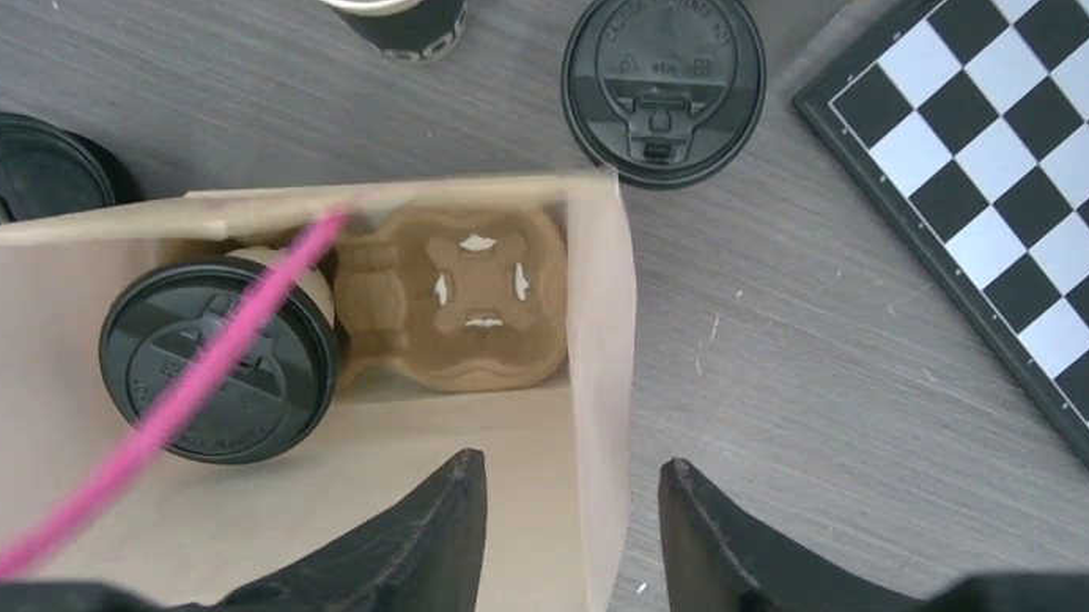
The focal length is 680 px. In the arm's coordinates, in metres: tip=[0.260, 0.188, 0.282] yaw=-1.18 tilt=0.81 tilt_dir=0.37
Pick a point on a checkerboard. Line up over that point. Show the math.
Checkerboard: pixel (1075, 203)
Spot straight below the gripper: (568, 387)
Offset right in the image ≈ 0.298 m
Offset up in the image ≈ 0.109 m
Image right, in the arm's axes = (cos(yaw), sin(yaw)) = (cos(-1.18), sin(-1.18)) = (0.381, -0.925)
Image up, in the arm's axes = (-sin(yaw), cos(yaw)) = (0.925, 0.381)
Move = offset right · image right + offset up · image up = 0.298 · (0.381, -0.925) + 0.109 · (0.925, 0.381) = (0.214, -0.234) m
Target = tip + move = (0.260, 0.188) + (0.214, -0.234) = (0.474, -0.046) m
Distance to move = √(0.214² + (-0.234)²) = 0.317 m
Already lined up (within 0.02 m)? 0.317 ≥ 0.02, so no
